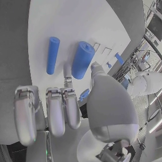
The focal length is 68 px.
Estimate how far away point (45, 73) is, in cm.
12.1
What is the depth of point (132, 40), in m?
0.301
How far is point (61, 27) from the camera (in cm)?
8.2
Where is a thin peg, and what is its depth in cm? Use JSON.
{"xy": [53, 55], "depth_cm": 9.0}
